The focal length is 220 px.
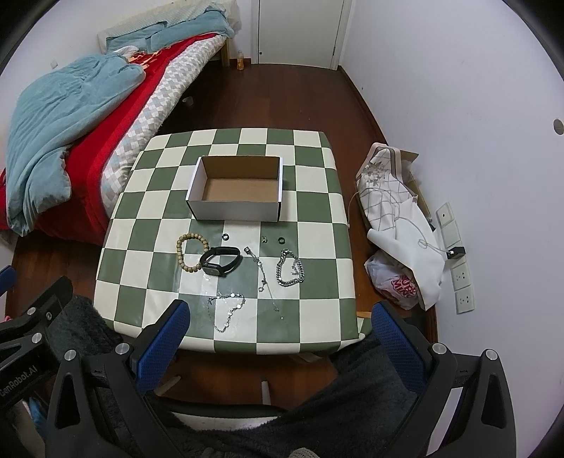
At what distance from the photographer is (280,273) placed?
0.406m

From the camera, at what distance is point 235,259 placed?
1.310 ft

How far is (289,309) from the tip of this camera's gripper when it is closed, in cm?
26.8

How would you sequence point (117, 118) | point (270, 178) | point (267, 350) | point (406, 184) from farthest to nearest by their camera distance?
point (406, 184) > point (117, 118) > point (270, 178) > point (267, 350)

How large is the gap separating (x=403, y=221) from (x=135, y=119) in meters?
1.106

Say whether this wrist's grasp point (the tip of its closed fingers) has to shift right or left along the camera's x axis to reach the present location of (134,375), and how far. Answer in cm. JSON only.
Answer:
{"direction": "left", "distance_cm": 5.4}

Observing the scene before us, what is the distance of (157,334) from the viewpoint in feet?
0.240

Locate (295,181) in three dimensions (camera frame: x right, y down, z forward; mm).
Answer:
(35, -136, 503)

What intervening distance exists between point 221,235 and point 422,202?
881 millimetres

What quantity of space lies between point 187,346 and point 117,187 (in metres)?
0.482

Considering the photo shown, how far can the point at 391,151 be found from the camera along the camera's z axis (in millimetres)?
779

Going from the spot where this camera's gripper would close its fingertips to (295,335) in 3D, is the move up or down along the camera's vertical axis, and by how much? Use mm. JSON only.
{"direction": "down", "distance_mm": 134}

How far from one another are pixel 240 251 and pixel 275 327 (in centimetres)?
16.0

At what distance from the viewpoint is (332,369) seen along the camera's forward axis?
2.339 feet

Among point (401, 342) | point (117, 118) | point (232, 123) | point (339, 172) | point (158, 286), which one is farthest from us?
point (232, 123)

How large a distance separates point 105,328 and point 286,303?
38.9cm

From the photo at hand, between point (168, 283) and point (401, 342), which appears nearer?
point (401, 342)

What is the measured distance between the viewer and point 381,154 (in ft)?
2.580

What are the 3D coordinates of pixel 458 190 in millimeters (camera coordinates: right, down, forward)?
(699, -192, 626)

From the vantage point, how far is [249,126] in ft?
4.105

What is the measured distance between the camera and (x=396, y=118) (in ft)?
3.354

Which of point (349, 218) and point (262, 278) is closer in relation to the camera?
point (262, 278)

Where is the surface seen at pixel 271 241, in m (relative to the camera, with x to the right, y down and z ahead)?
(-0.017, 0.005, 0.435)

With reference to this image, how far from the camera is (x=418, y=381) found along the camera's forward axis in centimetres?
5.6

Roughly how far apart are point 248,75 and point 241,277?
80.69 inches

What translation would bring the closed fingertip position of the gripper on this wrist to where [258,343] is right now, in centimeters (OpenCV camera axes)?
(-4.0, 14.6, 22.2)
